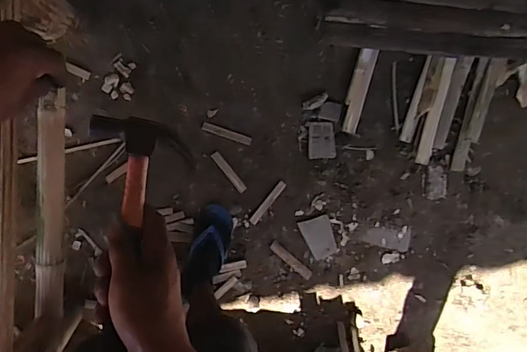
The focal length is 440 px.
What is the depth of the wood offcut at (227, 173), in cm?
120.1
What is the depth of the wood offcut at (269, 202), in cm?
121.8
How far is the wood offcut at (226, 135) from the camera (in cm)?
118.7
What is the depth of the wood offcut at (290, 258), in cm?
122.5
